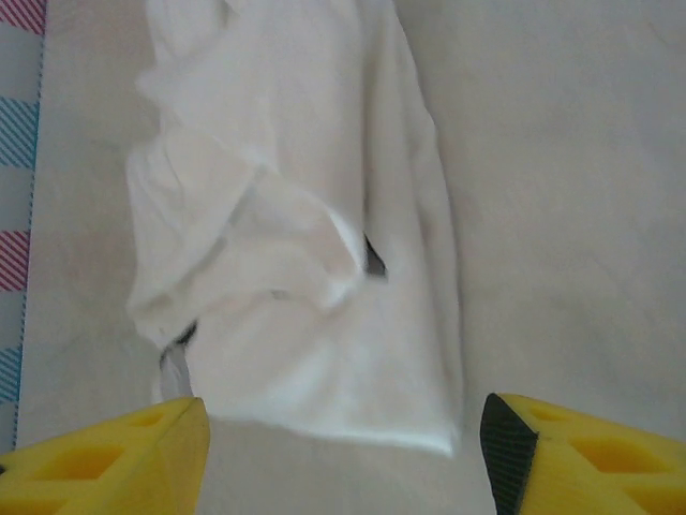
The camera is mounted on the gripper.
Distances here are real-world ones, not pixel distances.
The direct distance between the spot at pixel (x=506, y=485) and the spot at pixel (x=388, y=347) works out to 0.10 m.
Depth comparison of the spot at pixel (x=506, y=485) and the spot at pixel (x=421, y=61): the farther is the spot at pixel (x=421, y=61).
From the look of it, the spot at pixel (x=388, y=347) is 0.18 m from the camera.
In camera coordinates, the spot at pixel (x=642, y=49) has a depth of 0.14 m.
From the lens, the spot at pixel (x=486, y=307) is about 0.18 m away.
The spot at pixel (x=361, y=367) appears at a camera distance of 0.19 m.
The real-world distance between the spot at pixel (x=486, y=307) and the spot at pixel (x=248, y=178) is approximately 0.13 m.
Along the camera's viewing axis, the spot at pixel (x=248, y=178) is 0.21 m out.
